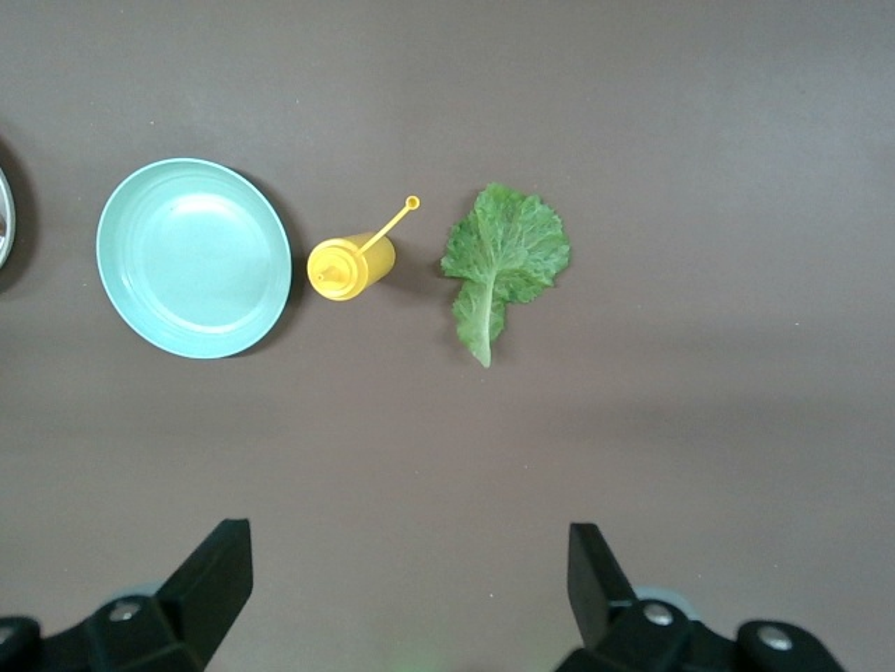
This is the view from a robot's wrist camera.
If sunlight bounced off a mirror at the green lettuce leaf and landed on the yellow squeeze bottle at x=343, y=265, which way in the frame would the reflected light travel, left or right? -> left
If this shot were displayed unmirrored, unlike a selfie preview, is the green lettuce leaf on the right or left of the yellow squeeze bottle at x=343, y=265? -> right
